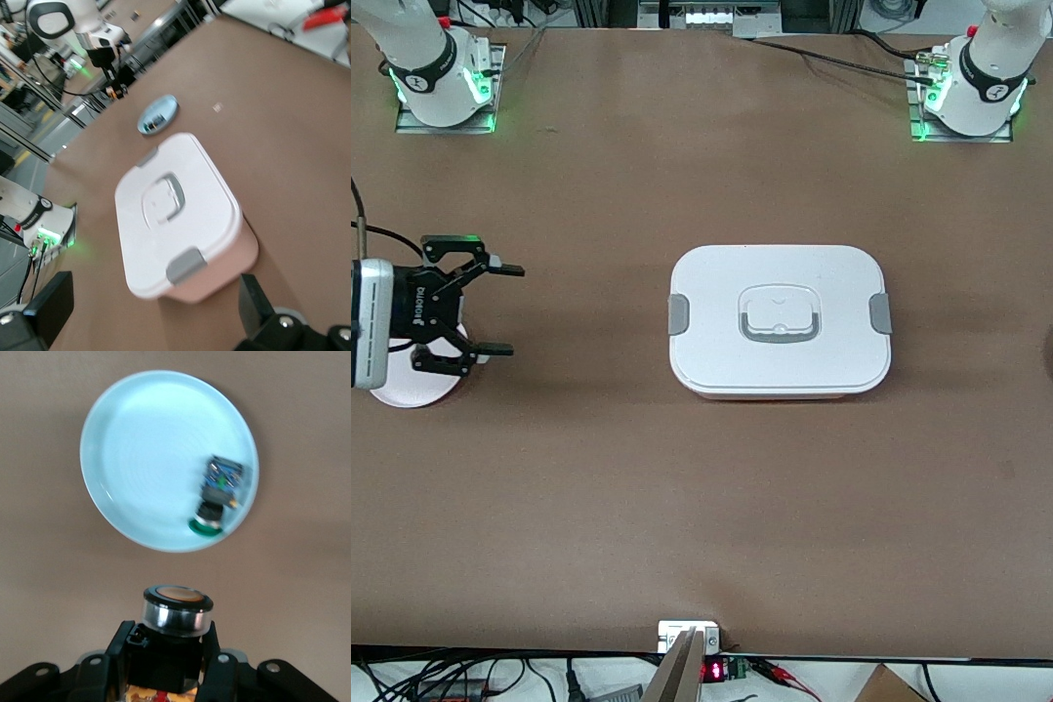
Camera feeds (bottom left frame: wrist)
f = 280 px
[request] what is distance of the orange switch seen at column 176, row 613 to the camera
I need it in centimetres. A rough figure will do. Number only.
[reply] 13
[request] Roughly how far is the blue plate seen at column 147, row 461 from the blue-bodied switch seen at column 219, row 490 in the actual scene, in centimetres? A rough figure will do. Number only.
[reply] 9
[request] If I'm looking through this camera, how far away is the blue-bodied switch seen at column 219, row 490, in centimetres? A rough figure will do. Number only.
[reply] 27
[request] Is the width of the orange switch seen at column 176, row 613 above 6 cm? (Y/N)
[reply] N
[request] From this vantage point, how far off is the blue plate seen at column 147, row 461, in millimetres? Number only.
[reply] 303
